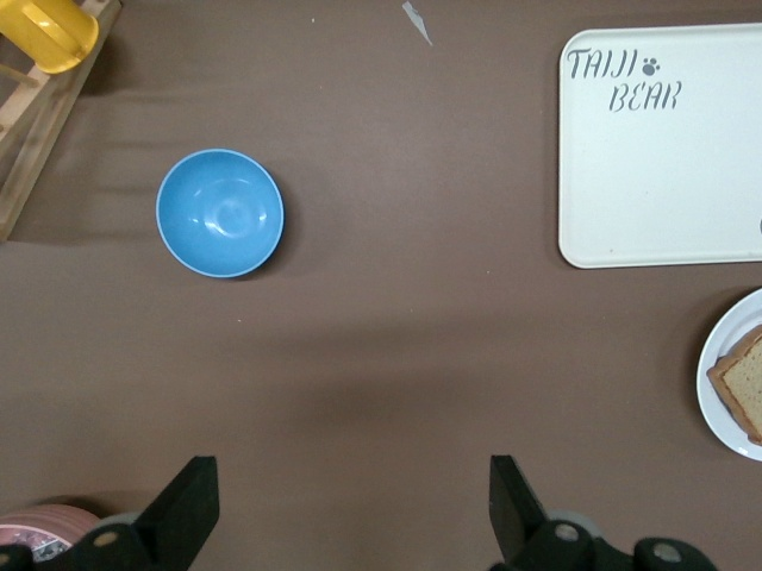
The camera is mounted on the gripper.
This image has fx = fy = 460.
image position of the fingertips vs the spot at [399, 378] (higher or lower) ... lower
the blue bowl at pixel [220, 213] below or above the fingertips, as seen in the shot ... above
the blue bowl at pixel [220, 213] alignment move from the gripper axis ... left by 17.7cm; up by 11.8cm
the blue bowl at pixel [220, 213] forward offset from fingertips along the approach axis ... 37.0cm
